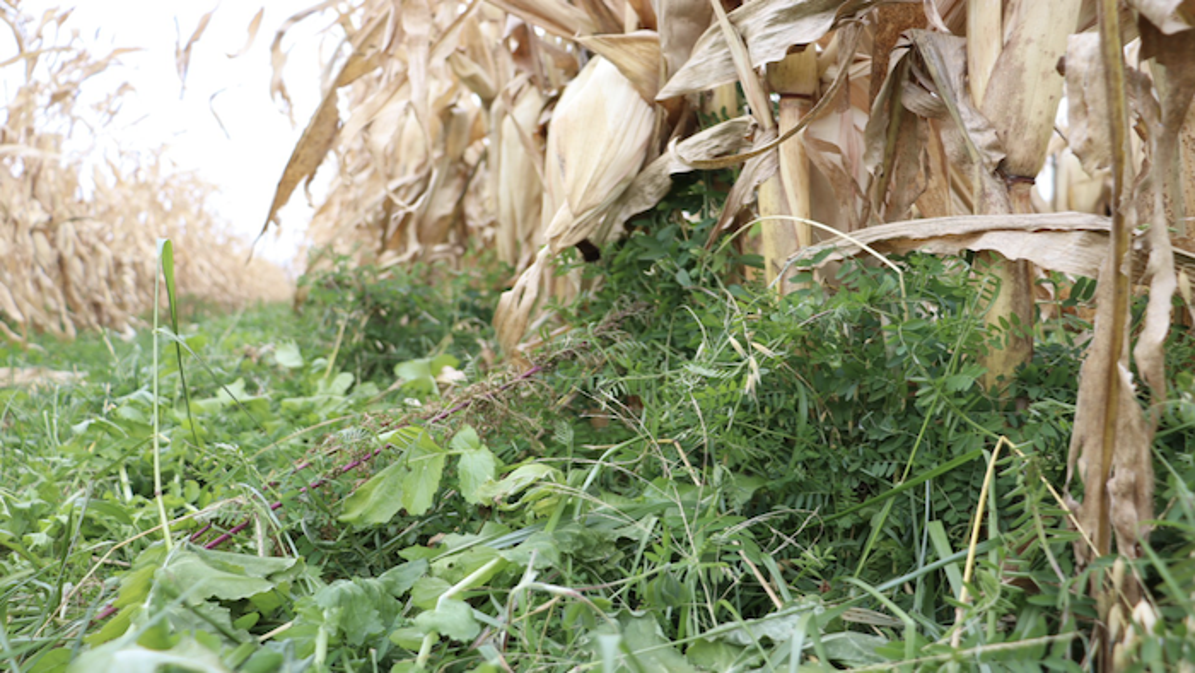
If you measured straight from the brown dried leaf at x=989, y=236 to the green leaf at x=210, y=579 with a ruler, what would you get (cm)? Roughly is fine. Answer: 61
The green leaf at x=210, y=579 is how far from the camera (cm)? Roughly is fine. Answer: 56
